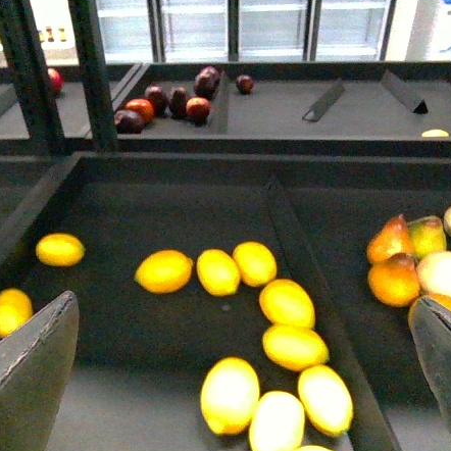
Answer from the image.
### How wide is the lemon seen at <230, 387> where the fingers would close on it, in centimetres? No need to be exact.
roughly 6 centimetres

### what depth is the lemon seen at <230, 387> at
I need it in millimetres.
roughly 451 millimetres

